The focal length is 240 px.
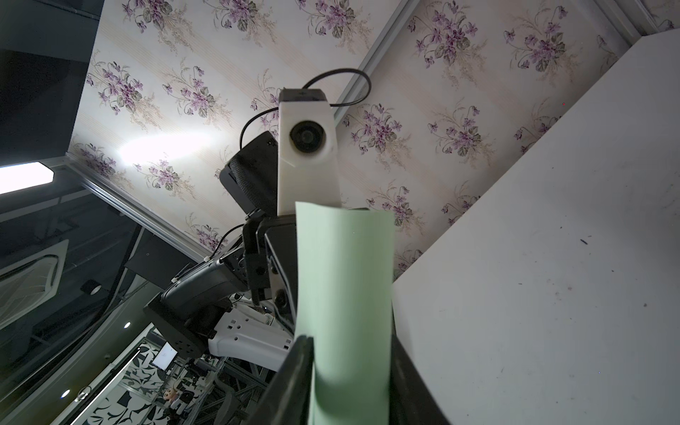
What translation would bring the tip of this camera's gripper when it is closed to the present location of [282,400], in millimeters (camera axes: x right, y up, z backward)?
(-16, 6, 35)

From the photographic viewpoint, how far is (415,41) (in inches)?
20.17

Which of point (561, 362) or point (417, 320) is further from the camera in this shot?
point (417, 320)

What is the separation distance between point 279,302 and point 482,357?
32.8cm

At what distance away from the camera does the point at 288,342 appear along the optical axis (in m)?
0.39

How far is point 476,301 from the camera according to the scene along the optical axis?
40.8 cm

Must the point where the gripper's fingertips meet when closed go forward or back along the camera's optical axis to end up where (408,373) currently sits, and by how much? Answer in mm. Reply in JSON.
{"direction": "back", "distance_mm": 26}

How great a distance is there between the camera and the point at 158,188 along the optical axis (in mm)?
675

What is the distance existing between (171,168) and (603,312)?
0.87 meters

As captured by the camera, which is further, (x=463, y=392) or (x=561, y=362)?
(x=463, y=392)

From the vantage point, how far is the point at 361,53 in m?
0.52

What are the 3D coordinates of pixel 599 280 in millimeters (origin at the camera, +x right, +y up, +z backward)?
(306, -77, -282)

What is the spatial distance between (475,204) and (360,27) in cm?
44.9

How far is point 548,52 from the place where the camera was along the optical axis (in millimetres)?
500

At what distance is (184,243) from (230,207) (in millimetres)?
184

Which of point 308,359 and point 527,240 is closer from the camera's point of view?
point 308,359

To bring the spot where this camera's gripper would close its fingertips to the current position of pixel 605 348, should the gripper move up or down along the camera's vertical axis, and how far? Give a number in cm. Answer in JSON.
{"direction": "down", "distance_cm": 8.2}

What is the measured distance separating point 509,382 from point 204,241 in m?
0.76

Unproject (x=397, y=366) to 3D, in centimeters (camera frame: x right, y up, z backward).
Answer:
(1.7, -4.4, -7.3)

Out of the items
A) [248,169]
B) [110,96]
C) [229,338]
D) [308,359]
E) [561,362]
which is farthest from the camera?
[110,96]

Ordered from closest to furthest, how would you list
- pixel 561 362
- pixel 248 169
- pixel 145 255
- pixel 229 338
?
pixel 248 169 < pixel 561 362 < pixel 229 338 < pixel 145 255

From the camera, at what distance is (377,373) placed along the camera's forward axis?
66 millimetres

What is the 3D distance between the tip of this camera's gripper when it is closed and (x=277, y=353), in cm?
33.9

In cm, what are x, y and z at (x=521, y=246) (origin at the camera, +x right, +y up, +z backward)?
(29.8, -5.5, -39.6)

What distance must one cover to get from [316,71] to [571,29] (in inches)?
20.93

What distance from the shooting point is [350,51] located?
51.9cm

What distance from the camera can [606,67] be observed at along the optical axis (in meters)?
0.50
